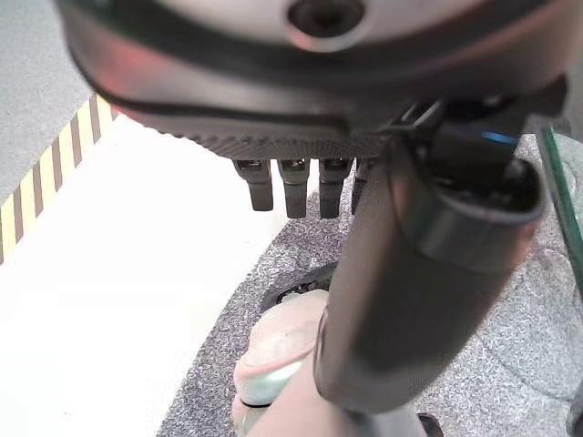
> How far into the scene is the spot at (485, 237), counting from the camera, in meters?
0.059
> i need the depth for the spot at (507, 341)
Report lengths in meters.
0.502
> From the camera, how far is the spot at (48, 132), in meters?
0.545
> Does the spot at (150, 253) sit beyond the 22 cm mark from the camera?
yep
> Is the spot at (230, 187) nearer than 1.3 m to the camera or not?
yep
